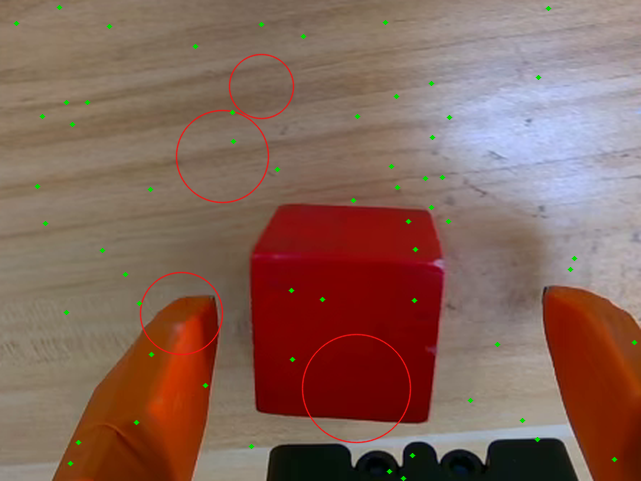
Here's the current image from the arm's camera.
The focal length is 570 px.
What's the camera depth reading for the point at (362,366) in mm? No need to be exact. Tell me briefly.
Maybe 113 millimeters.
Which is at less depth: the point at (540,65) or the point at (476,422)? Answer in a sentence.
The closer one is the point at (540,65).
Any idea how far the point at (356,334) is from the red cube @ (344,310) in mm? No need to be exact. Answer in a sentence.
My estimate is 6 millimeters.
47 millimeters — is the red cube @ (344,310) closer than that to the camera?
No.
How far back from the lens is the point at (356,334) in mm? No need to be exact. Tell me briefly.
111 millimeters or so.
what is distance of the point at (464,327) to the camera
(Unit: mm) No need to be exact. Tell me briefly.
Roughly 161 millimeters from the viewpoint.
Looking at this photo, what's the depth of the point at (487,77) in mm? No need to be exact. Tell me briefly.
Somewhere near 138 millimeters.
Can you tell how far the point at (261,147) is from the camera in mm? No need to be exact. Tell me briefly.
Roughly 150 millimeters from the viewpoint.
